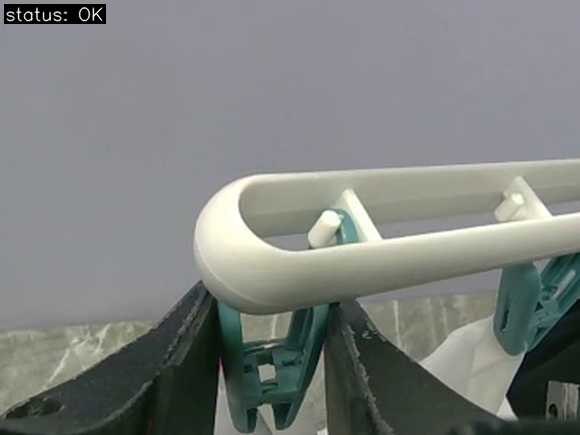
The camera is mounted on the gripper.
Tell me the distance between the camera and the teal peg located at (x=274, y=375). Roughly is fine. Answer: 14 cm
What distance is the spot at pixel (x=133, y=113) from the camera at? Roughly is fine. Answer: 46 cm
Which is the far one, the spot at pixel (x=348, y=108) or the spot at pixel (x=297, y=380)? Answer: The spot at pixel (x=348, y=108)
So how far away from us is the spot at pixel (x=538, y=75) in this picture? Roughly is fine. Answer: 53 cm
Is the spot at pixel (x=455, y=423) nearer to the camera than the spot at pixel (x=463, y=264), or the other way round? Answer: The spot at pixel (x=455, y=423)
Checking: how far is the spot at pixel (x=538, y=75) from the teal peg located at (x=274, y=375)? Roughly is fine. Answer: 47 cm
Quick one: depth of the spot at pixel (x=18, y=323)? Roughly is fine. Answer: 60 cm
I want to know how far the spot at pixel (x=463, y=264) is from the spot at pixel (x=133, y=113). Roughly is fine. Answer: 38 cm
